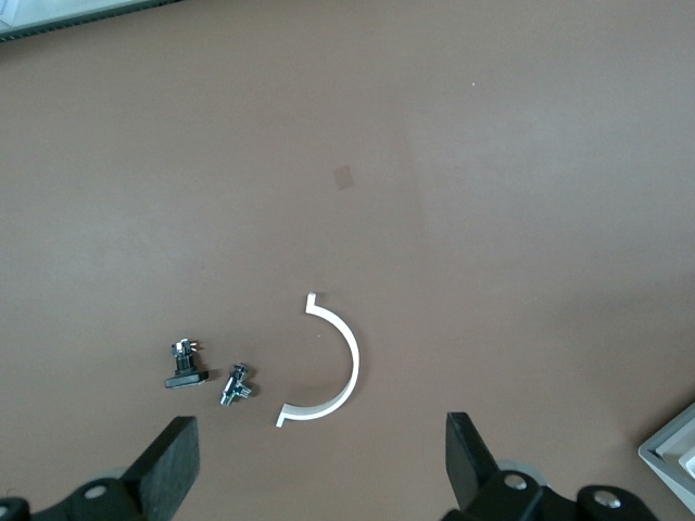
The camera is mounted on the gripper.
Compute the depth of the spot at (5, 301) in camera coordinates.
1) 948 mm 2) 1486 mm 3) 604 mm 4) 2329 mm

3) 604 mm

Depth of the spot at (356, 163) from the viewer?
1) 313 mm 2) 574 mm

2) 574 mm

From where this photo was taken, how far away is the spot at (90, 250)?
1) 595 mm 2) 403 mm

1) 595 mm

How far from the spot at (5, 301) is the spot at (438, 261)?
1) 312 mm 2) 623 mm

2) 623 mm

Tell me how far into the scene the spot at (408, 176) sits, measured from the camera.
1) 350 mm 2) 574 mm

2) 574 mm

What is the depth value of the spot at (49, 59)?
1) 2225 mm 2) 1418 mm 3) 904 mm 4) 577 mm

4) 577 mm

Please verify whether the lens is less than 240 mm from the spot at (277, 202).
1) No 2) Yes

1) No

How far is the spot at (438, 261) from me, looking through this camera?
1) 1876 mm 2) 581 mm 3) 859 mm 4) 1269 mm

2) 581 mm

